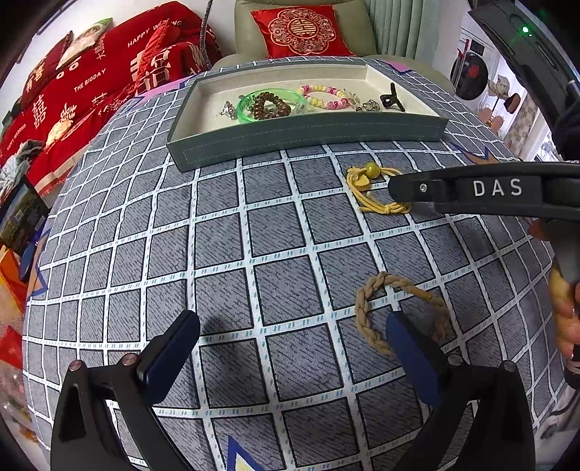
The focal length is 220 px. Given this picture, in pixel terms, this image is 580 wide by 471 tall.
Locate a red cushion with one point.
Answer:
(300, 28)

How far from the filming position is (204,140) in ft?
0.520

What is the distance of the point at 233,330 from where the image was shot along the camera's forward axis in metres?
0.115

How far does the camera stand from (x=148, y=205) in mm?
162

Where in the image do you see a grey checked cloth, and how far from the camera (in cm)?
[253,253], 13.8 cm

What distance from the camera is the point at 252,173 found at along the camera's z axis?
0.170 meters

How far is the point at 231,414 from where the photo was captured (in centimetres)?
9.1

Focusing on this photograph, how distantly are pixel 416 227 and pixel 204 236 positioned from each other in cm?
15.1

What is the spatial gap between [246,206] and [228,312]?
76 mm

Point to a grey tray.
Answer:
[308,133]

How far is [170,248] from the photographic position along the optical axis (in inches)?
5.62

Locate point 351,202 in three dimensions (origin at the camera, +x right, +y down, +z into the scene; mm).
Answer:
(43, -33, 155)

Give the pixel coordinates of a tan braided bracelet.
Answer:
(377, 311)

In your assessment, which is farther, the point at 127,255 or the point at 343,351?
the point at 127,255

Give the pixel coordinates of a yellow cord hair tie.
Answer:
[369,188]

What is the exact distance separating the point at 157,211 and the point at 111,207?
0.073 meters

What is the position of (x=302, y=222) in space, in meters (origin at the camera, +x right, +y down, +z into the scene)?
(0.006, -0.017, 0.148)

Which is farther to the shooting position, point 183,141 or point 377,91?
point 377,91

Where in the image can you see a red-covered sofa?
(90, 90)

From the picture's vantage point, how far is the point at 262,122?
15.7 cm

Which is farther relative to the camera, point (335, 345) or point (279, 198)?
point (279, 198)

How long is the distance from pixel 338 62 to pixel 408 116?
211 mm

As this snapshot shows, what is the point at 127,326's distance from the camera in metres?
0.114
